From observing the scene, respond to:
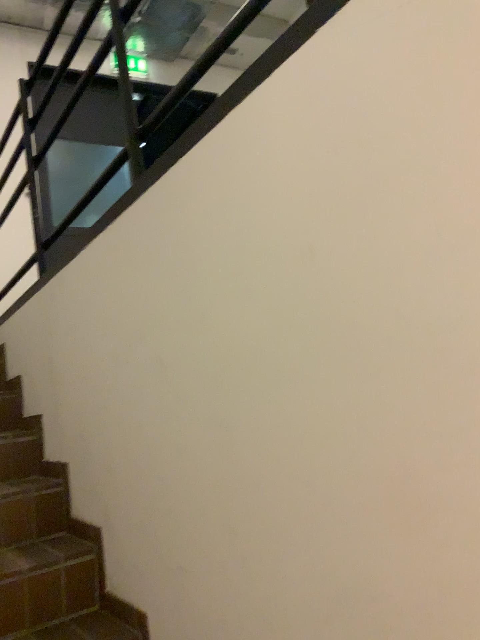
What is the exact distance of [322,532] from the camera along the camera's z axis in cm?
87

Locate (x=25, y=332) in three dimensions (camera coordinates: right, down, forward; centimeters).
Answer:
(-98, 9, 243)

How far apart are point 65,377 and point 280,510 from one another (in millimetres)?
1255

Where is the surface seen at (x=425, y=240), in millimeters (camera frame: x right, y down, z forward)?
(243, -96, 698)

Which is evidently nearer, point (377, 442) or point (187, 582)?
point (377, 442)

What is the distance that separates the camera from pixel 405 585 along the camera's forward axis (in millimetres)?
738

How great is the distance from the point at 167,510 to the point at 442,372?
34.3 inches

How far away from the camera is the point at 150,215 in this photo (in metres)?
1.39

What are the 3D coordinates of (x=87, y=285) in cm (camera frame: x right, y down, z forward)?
(-50, -9, 176)

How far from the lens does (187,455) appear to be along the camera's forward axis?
1.22 metres

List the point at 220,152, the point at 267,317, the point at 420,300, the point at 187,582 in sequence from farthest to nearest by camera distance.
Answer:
the point at 187,582 > the point at 220,152 > the point at 267,317 > the point at 420,300

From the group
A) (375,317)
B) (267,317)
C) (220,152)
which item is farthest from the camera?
(220,152)

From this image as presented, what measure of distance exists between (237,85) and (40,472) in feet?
5.37

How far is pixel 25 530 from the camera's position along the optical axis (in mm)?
1809

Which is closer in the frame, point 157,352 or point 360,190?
point 360,190

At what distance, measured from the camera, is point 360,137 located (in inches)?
30.9

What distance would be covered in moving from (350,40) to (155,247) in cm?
72

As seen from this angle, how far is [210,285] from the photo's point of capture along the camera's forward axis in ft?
3.72

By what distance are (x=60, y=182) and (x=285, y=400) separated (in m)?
4.07

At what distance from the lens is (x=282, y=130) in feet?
3.05

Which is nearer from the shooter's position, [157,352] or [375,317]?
[375,317]

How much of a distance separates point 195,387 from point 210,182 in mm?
450

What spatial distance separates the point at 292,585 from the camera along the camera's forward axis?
3.08 feet
